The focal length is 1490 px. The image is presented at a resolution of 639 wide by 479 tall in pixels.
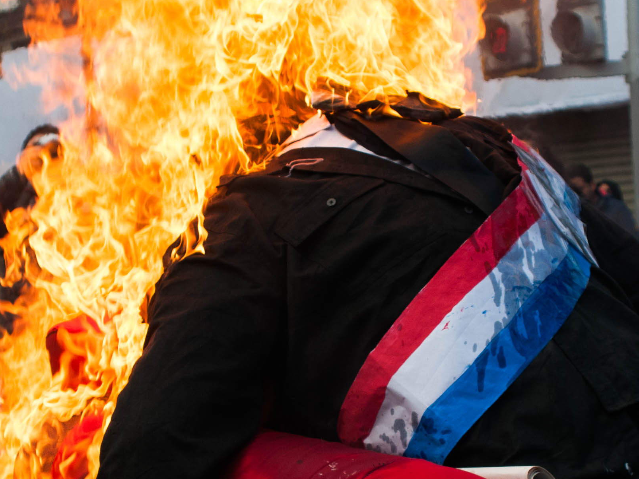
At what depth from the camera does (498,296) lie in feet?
8.49

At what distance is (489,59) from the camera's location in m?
16.4

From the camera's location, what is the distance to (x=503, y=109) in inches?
628

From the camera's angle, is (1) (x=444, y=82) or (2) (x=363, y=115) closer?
(2) (x=363, y=115)

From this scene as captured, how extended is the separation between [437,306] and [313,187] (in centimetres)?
33

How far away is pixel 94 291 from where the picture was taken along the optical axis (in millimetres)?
3239

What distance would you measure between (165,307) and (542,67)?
1372 cm

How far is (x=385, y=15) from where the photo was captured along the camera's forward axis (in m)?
3.35

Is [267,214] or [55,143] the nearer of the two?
[267,214]

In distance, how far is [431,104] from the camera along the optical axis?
9.97ft

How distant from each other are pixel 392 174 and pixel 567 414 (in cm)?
56

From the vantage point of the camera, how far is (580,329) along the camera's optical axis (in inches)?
103

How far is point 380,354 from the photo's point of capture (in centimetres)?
255

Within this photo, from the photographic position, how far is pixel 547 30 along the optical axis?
1577 cm

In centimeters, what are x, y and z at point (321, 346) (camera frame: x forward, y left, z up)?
(259, 0, -19)

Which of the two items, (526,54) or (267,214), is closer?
(267,214)

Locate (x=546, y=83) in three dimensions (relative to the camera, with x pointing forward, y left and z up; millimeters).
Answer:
(15794, -2423, 1662)

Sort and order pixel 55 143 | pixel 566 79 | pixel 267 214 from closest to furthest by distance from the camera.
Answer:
pixel 267 214 → pixel 55 143 → pixel 566 79

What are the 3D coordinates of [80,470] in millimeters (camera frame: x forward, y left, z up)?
(2659, 424, -410)

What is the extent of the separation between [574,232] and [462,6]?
115 cm

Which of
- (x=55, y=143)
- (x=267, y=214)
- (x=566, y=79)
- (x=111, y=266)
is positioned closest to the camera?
(x=267, y=214)

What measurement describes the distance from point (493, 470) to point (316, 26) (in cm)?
131

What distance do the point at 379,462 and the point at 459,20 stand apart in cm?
171
